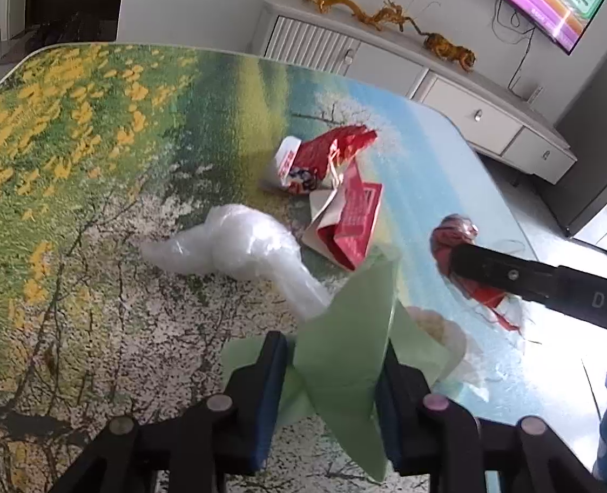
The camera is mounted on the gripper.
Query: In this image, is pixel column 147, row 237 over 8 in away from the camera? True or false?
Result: false
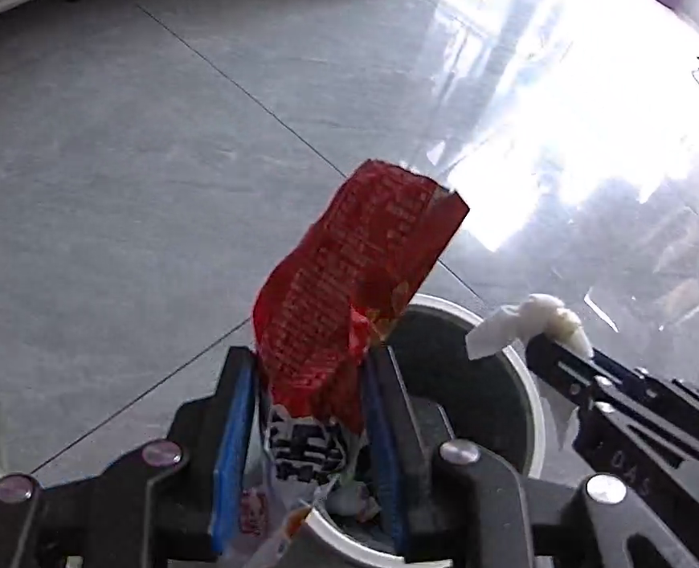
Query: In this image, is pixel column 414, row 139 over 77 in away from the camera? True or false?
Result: false
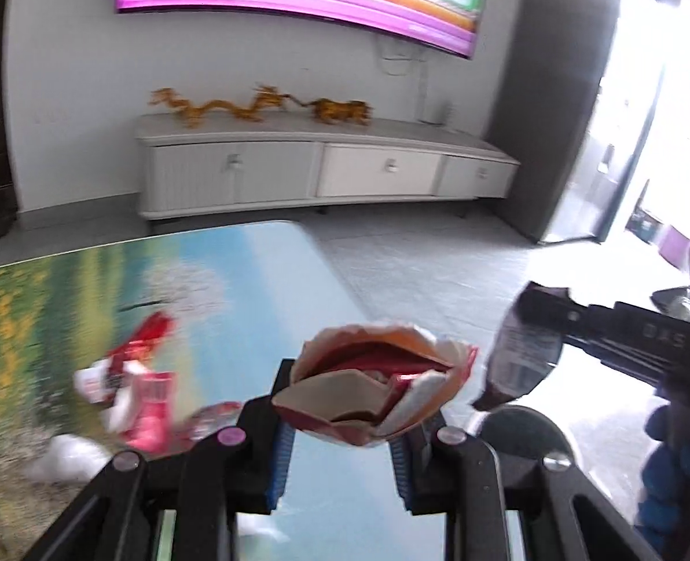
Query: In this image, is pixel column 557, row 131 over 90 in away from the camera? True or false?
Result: false
